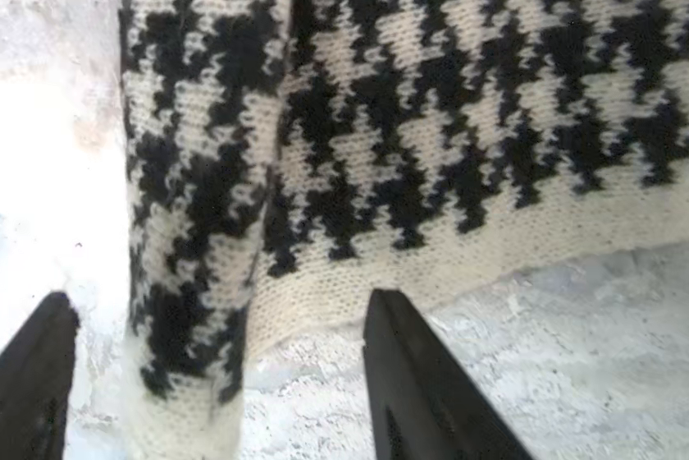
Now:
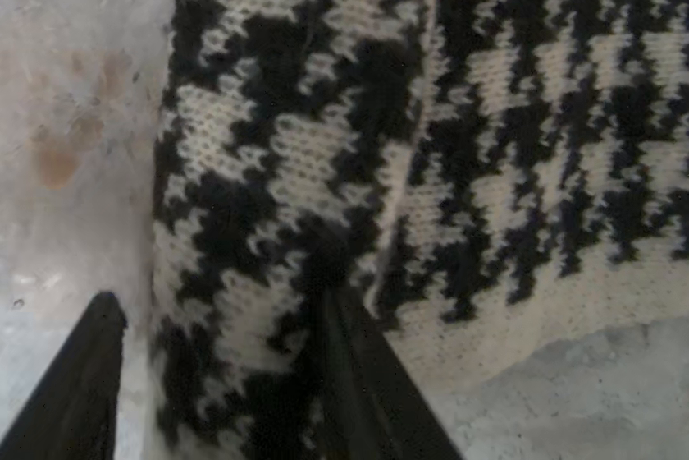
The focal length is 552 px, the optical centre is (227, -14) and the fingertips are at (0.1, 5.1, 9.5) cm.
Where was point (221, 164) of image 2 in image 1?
[152, 125]
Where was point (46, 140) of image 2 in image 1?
[80, 124]
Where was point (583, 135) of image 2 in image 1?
[516, 76]
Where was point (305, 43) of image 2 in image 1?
[180, 27]
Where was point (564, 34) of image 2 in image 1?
out of view
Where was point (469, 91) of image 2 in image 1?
[382, 50]
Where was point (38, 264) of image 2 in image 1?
[87, 212]
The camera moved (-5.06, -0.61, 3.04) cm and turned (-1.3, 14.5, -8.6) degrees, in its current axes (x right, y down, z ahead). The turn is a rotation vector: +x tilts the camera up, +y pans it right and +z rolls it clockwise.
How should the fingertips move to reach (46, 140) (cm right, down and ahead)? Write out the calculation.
Same point in image 1: (80, 124)
Lens distortion: small
With the camera's turn undone = (80, 124) rotated by (1.3, -14.5, 8.6) degrees = (-104, 88)
Shift in x = -104 − 46 = -150 px
Pixels from centre = -104 − 227 = -331 px
Depth = (focal length × move right − pixels from centre × move ahead) / shift = (552 × (-5.06) − (-331) × 3.04) / (-150) = (-2793.12 − (-1006.24)) / (-150) = -1786.88 / (-150) = 11.9 cm
Right of the camera ≈ -3.9 cm
Down from the camera ≈ 3.1 cm
From the fingertips = (right, down, depth) − fingertips = (-3.9, 3.1, 11.9) − (0.1, 5.1, 9.5) = (-4.0, -2.0, 2.4) cm
Would the fingertips close on that exact spot? no
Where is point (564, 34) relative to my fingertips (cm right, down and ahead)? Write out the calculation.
Same point in image 1: out of view, so can't triangulate
Depth by eye ≈ 13.5 cm
Right of the camera = (x − centre x) × depth / focal length = (564 − 227) × 13.5 / 552 = 8.2 cm
Down from the camera = (y − centre y) × depth / focal length = (34 − (-14)) × 13.5 / 552 = 1.2 cm
From the fingertips = (right, down, depth) − fingertips = (8.2, 1.2, 13.5) − (0.1, 5.1, 9.5) = (8.1, -3.9, 4.0) cm
Would the fingertips close on that exact spot? no
